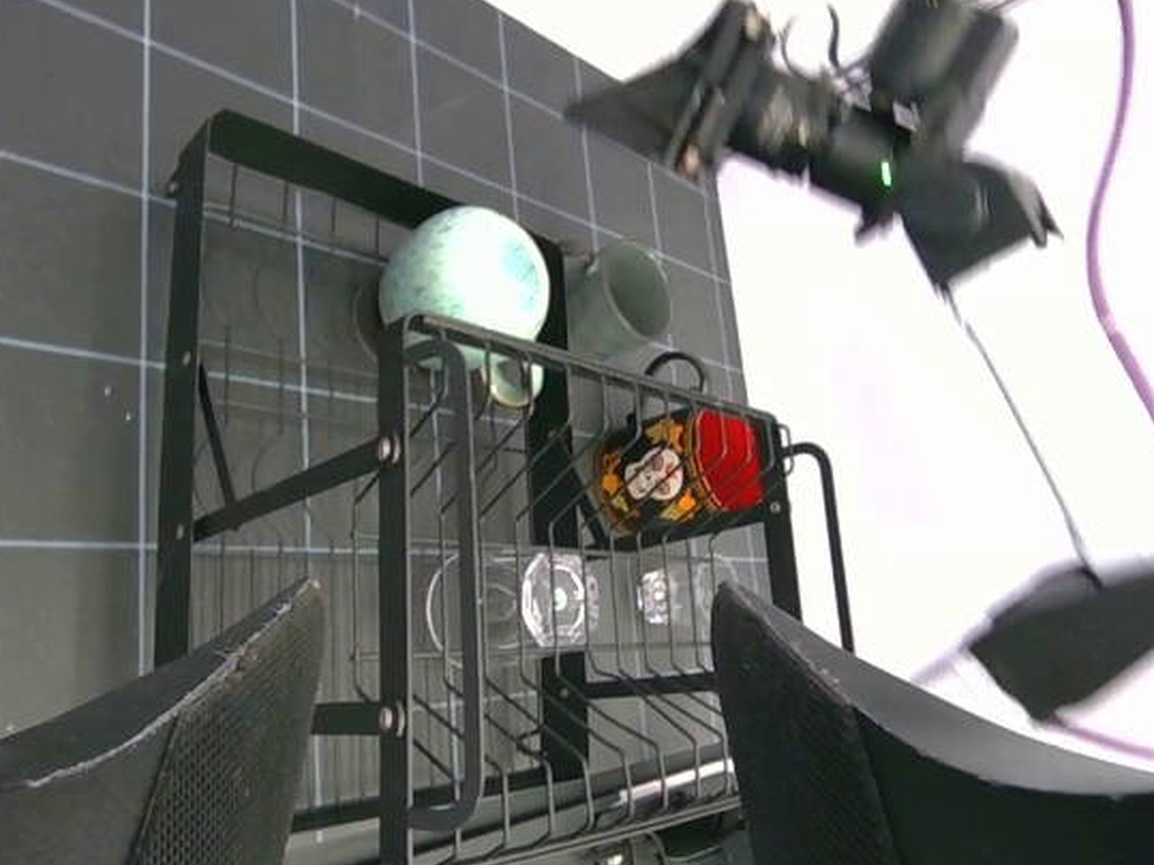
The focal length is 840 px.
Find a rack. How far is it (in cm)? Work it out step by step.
Location: (517, 711)
Endpoints: (316, 830), (553, 245)
Span in the image = √((553 − 316)² + (830 − 245)²) = 631 px
Physical span ≈ 45.2 cm
Distance from the camera = focal length × physical span / span in the image = 840 × 45.2 / 631 = 60.2 cm
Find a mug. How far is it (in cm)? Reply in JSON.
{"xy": [673, 467], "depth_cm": 69.1}
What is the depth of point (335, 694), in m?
0.536
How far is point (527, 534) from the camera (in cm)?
67.7
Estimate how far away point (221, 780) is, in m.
0.097
